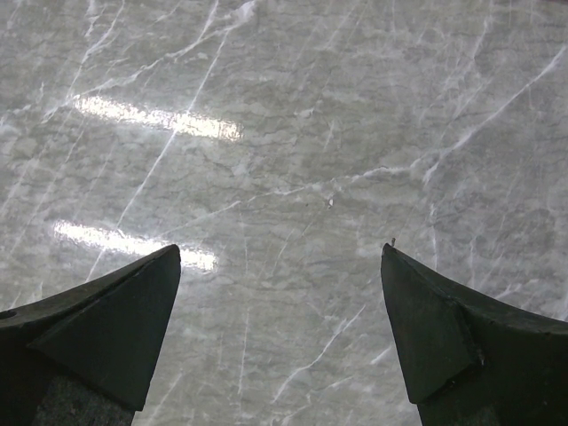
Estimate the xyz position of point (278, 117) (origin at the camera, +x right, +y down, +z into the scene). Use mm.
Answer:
(-11, -84, 313)

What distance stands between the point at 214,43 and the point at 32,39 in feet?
0.558

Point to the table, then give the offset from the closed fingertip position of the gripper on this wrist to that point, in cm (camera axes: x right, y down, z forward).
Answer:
(284,160), offset (-0.1, -6.5, 16.7)

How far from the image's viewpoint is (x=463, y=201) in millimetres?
311

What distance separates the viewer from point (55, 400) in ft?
0.242

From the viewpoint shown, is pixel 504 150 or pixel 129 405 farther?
pixel 504 150

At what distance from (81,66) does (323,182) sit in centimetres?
24.7

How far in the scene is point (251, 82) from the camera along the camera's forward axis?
12.26 inches

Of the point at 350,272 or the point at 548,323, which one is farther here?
the point at 350,272

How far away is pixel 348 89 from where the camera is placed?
0.307 m

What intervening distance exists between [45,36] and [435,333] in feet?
1.302

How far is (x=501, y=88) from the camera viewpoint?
300mm

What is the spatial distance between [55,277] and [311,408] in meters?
0.281

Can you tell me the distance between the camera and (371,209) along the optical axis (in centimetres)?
31.6

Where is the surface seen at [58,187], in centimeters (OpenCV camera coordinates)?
(-22.2, -2.2, 33.0)

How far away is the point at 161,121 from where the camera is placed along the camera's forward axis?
319mm

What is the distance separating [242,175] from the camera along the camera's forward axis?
12.58 inches
